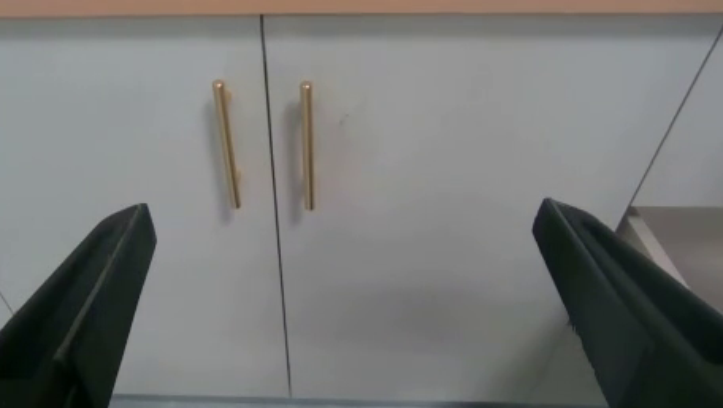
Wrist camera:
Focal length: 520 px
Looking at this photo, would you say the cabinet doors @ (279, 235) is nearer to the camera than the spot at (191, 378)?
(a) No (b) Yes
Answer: b
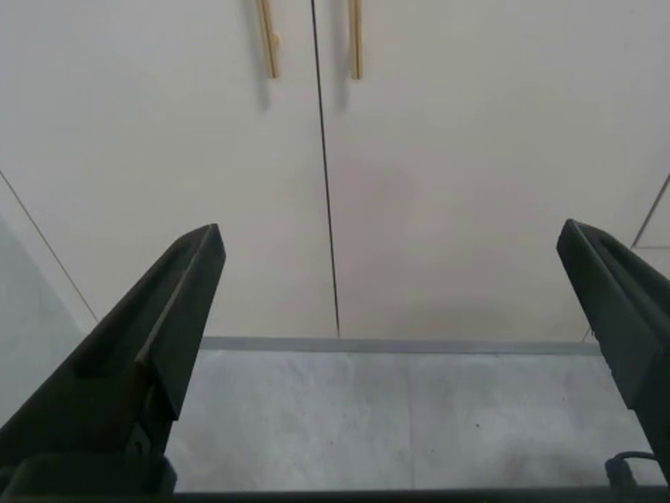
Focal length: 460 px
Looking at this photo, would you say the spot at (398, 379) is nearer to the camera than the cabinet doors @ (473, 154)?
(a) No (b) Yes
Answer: a
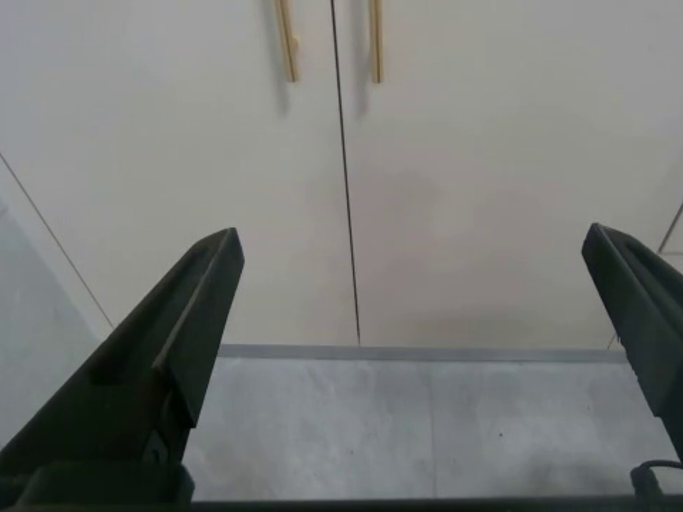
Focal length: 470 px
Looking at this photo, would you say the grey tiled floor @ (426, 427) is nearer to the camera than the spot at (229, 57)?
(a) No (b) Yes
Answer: a
